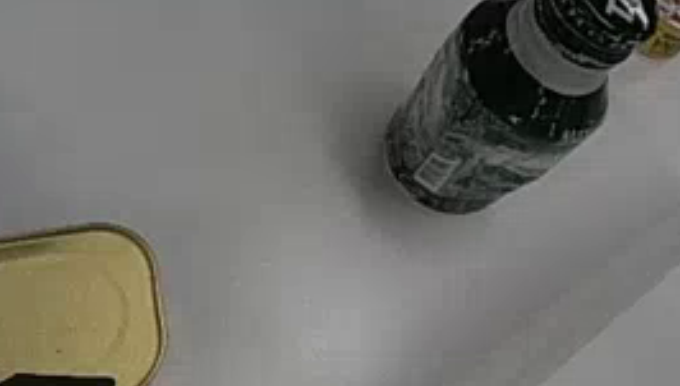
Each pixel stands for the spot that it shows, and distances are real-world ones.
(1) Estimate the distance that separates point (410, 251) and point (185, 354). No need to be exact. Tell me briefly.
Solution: It's about 11 cm.
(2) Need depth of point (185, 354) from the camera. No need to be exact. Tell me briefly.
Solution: Close to 22 cm.
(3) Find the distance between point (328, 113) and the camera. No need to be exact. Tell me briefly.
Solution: That's 28 cm.
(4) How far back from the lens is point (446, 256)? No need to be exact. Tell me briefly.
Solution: Maybe 27 cm.
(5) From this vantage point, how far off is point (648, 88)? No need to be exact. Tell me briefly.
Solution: The depth is 35 cm.
